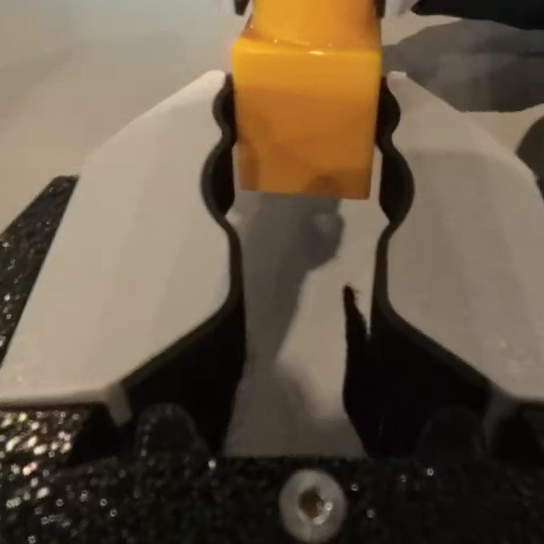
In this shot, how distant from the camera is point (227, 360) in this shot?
80mm

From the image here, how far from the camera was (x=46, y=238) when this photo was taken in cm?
8.6

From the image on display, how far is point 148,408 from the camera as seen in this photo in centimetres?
7.3

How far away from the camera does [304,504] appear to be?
6.0cm

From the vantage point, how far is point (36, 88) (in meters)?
0.31

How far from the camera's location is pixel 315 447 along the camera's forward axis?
0.20 meters

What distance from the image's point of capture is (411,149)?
0.319ft

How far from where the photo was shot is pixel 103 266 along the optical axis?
8.2cm

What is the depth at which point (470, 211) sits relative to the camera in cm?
8.6
